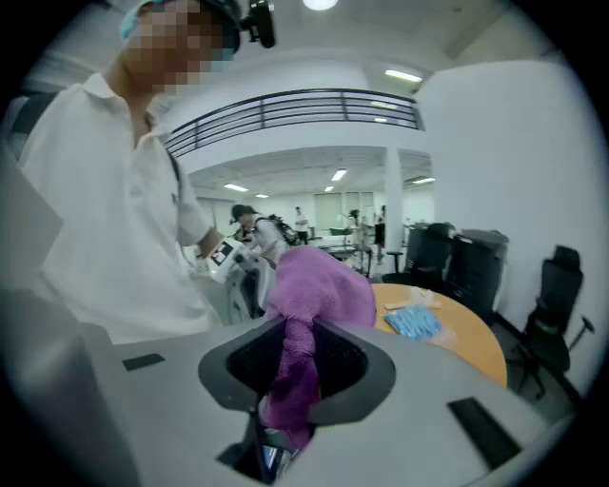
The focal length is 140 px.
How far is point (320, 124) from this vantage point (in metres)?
1.925

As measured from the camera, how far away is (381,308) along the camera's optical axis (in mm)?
695

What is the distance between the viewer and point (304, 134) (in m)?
1.994

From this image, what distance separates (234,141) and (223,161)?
416mm

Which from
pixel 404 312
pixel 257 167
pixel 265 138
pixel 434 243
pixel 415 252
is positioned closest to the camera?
pixel 404 312

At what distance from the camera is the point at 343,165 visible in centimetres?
346.4

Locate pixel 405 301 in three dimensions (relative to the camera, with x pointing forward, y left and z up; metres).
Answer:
(0.664, -0.585, -0.311)

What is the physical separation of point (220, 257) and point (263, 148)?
2517mm

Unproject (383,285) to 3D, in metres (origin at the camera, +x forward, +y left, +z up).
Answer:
(0.918, -0.585, -0.282)

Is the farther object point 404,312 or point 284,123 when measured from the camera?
point 284,123

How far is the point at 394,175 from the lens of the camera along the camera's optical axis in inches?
79.26

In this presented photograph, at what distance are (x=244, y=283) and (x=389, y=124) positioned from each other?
10.394 feet

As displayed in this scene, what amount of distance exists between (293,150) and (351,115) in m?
1.302

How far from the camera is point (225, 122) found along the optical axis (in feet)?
6.861

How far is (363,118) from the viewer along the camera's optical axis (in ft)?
6.490

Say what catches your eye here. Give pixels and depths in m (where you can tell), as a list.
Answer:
- blue packet (414, 323): 0.491 m
- table (457, 341)
- cloth (318, 290)

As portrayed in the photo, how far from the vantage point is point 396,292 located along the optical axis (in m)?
0.814

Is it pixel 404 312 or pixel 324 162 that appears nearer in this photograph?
pixel 404 312
